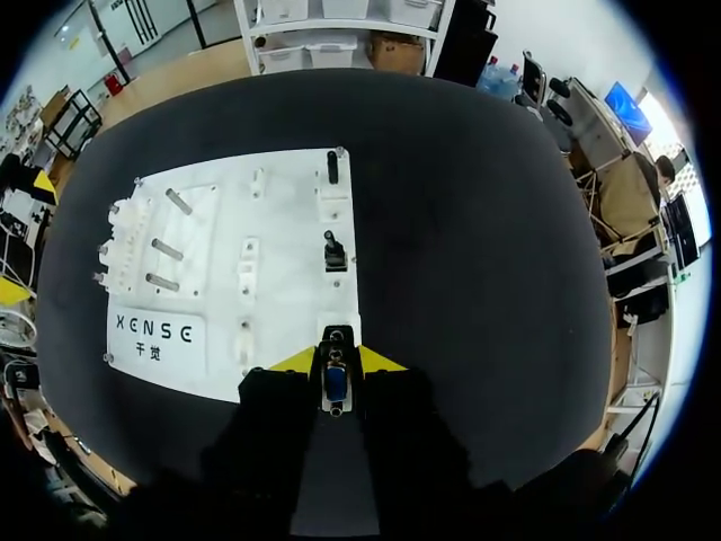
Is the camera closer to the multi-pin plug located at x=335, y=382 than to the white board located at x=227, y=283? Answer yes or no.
Yes.
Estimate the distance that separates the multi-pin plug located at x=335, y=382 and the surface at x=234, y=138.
Roughly 300 mm in a straight line.
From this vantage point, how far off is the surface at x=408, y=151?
The depth is 252 mm.
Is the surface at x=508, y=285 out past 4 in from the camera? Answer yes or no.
Yes.
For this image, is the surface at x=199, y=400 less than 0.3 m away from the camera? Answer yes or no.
Yes.
